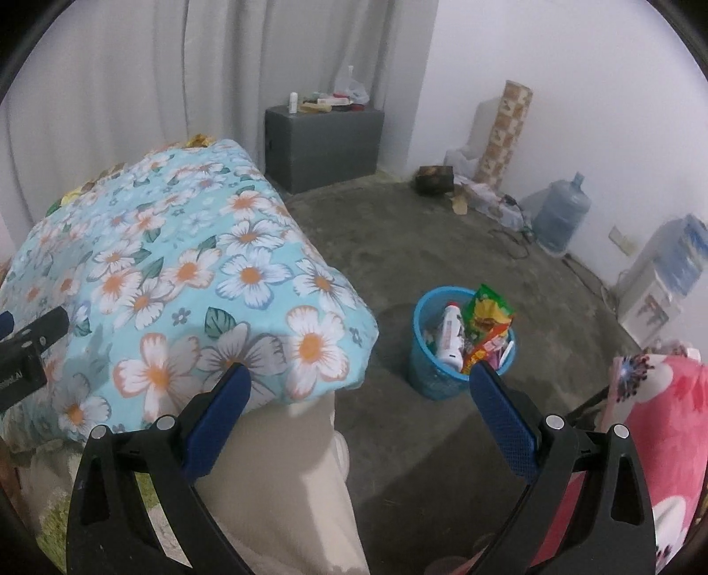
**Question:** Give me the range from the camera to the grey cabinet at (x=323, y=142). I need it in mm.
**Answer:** 1150 millimetres or so.

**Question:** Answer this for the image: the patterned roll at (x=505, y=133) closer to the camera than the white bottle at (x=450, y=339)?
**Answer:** No

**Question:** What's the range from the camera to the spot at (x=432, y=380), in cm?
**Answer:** 56.0 centimetres.

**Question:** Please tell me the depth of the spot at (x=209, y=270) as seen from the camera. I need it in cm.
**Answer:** Depth: 21.6 centimetres.

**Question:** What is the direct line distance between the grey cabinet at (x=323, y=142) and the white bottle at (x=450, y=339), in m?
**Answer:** Roughly 1.077 metres.

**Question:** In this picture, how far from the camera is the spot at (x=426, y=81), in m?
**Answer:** Maybe 1.081 metres.

